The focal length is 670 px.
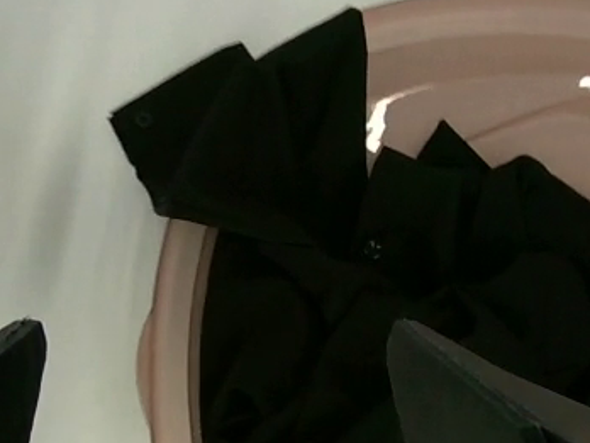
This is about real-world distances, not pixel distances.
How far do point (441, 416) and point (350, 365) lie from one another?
0.231m

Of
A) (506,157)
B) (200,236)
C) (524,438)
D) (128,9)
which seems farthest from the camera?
(128,9)

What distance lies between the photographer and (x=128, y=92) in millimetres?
490

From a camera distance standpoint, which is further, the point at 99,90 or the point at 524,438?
the point at 99,90

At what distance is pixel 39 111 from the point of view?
0.483 meters

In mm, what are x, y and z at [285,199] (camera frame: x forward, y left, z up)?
(378, 6, 12)

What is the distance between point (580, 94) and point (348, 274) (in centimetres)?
20.8

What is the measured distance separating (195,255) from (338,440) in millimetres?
119

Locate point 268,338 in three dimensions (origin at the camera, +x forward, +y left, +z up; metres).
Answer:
(0.335, 0.014, -0.059)

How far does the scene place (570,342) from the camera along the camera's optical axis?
0.379 meters

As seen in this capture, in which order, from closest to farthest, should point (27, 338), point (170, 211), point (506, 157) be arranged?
point (27, 338) < point (170, 211) < point (506, 157)

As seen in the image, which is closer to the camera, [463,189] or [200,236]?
[200,236]

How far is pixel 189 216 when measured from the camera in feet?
1.090

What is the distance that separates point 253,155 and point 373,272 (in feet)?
0.298

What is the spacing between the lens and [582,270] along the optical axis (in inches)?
15.64

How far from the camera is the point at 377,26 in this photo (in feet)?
1.292

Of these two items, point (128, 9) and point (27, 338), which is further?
point (128, 9)

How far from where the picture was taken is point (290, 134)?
1.266 ft

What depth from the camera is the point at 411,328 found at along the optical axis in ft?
0.460

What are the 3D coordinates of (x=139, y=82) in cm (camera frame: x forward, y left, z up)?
(49.3, 11.7, 10.4)

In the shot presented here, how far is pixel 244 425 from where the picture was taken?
0.328m

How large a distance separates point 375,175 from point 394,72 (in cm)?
6.5

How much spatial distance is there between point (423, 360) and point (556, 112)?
36.4cm
